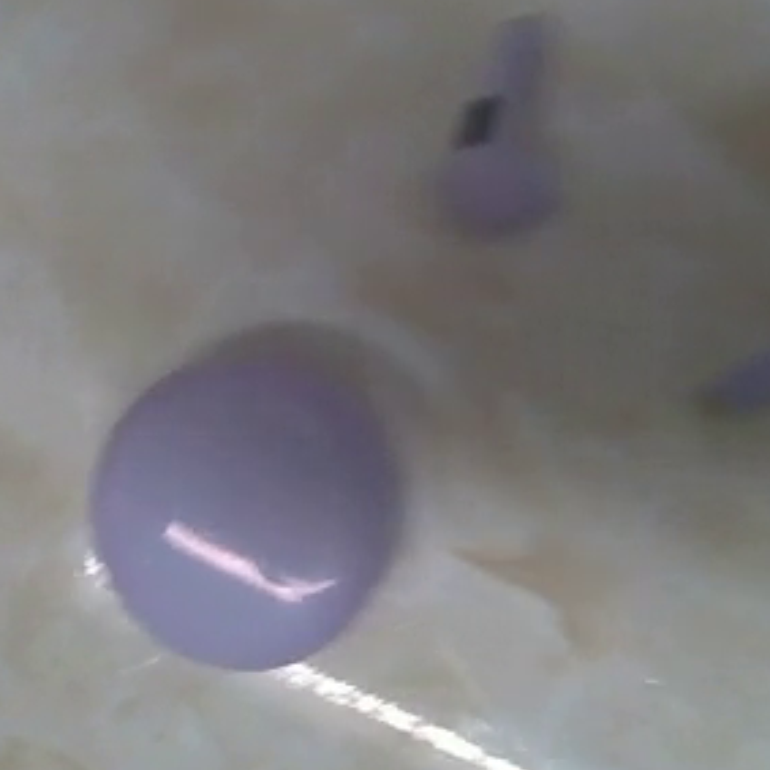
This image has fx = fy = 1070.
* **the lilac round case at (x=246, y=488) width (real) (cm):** 4.9
